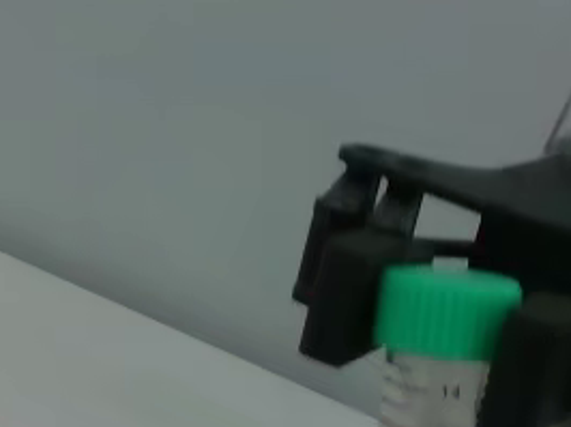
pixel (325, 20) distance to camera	0.764 meters
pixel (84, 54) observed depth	0.778 meters
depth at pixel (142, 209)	0.796 meters
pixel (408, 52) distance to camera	0.766 meters
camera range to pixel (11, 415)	0.611 meters
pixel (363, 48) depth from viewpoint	0.766 meters
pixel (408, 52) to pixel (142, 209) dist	0.185 meters
